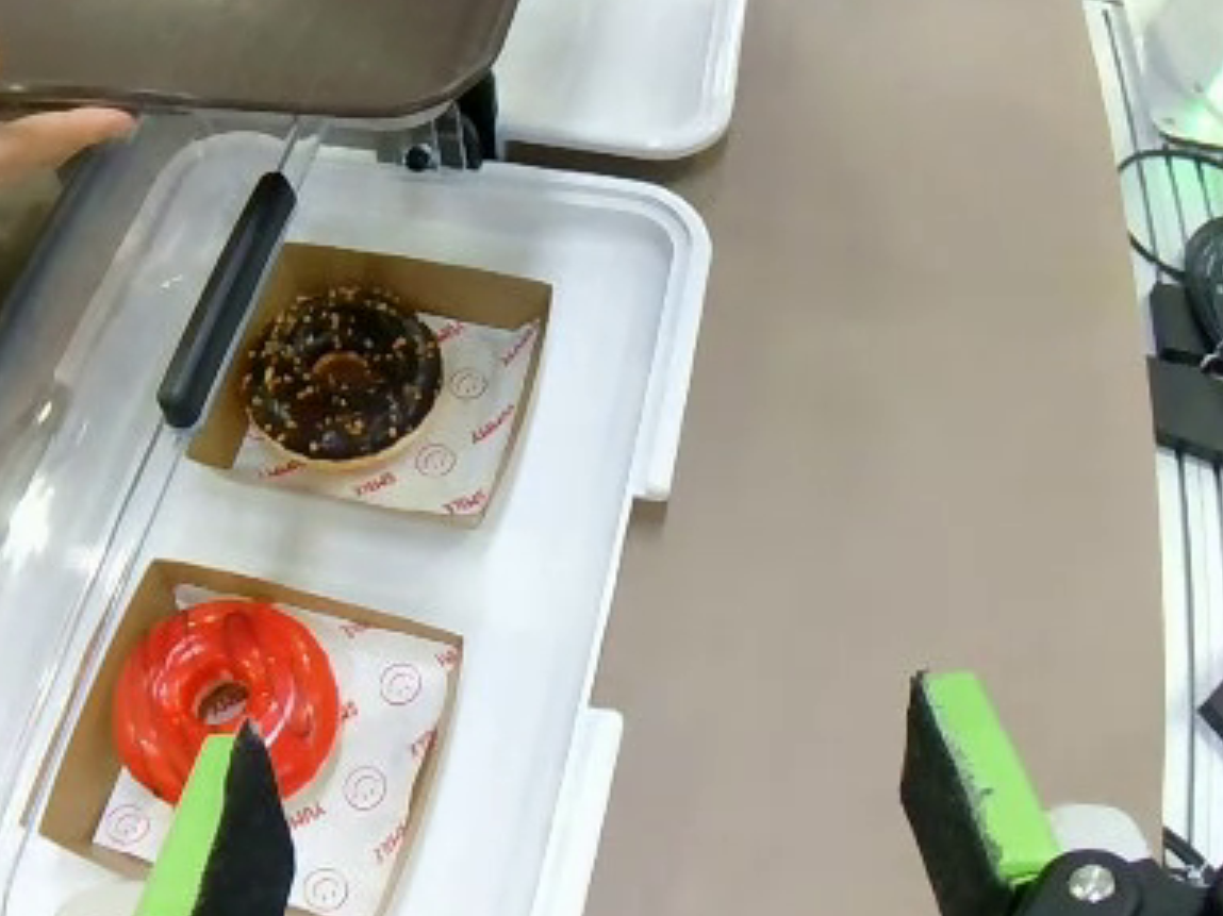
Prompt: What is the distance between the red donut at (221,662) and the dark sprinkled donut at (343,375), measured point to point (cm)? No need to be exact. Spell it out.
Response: Fifteen centimetres.

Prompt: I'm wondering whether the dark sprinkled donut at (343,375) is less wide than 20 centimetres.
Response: Yes.

